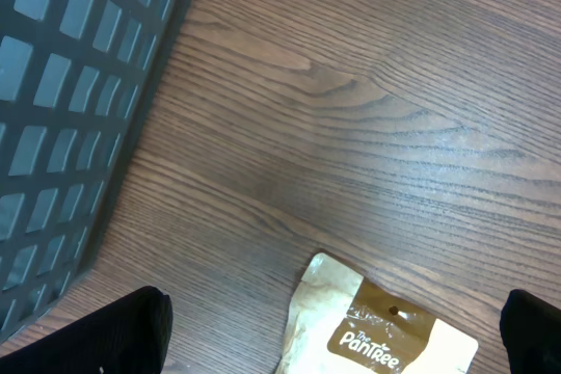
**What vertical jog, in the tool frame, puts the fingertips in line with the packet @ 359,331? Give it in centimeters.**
Move the gripper 14.4 centimeters down.

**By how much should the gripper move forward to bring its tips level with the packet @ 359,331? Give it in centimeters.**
I'd say 11.6 centimeters.

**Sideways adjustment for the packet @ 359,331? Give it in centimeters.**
It's 2.5 centimeters right.

